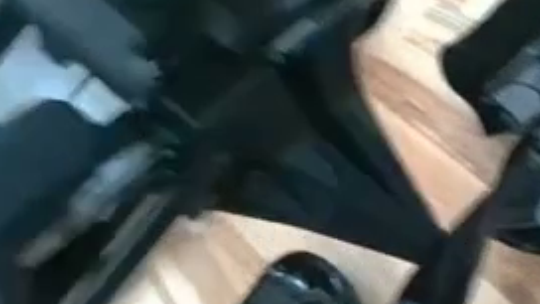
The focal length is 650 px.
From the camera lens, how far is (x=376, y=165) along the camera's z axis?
7.34 inches

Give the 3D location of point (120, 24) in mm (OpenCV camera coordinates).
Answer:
(-37, -32, 180)

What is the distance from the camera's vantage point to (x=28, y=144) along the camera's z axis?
0.178m

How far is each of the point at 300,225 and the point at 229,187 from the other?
0.077ft

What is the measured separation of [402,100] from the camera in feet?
1.446

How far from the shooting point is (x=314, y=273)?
38.9 cm

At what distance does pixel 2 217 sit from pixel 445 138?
29.1 centimetres

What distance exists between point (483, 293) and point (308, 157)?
7.50 inches

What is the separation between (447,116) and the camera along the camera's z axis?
40.7cm

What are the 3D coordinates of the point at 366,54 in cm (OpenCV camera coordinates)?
(7.4, -7.3, 48.8)

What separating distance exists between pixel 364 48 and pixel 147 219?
225mm

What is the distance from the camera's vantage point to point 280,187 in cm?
19.2

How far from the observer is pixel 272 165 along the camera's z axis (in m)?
0.191

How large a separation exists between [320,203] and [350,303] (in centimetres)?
20.6

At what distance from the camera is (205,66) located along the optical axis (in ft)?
0.617

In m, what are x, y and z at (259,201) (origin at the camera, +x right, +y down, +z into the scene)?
(-0.002, 0.015, 0.194)

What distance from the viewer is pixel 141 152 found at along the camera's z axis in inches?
7.17

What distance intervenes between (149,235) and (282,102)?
1.255ft
